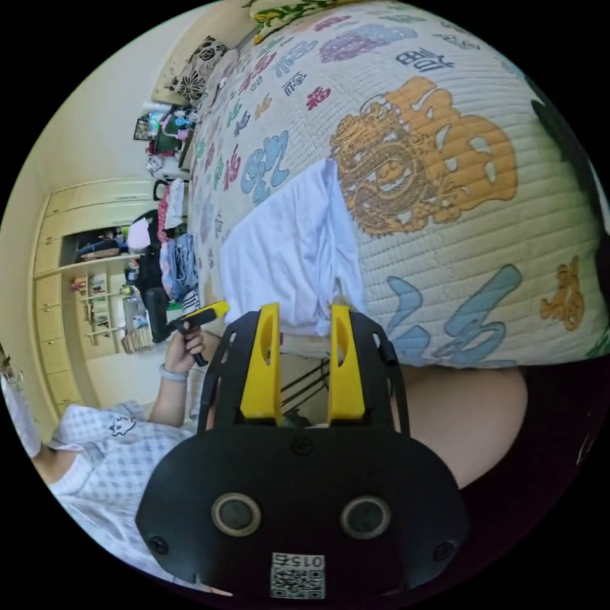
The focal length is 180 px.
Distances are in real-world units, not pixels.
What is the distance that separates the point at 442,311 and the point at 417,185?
0.087m

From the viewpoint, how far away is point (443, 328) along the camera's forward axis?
0.097m

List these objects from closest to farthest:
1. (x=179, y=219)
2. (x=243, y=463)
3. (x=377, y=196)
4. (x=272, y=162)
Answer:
1. (x=243, y=463)
2. (x=377, y=196)
3. (x=272, y=162)
4. (x=179, y=219)

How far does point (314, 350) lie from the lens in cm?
21.5

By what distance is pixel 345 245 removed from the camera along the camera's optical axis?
140mm

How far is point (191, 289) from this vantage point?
2.025ft

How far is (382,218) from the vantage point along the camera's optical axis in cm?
11.4

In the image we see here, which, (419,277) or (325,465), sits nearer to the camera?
(325,465)

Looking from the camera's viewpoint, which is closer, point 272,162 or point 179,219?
point 272,162

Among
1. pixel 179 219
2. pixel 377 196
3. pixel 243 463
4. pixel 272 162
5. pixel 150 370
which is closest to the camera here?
pixel 243 463

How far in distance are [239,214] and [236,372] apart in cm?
29.1

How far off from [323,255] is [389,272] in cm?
5.9

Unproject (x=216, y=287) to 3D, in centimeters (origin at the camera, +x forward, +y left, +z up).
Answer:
(41.5, 22.4, 5.4)

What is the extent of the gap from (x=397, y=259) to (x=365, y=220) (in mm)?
40

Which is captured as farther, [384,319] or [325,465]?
[384,319]

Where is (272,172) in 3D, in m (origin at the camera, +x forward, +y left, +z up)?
(0.195, 0.045, 0.181)

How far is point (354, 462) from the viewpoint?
39 millimetres

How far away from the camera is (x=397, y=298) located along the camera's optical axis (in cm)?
11.7

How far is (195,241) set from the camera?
0.567 metres

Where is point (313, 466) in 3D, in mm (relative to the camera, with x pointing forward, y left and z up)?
(39, -2, -45)

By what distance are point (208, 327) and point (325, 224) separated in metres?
0.511

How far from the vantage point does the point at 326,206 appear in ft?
0.437

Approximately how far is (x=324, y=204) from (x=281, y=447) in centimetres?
15.7
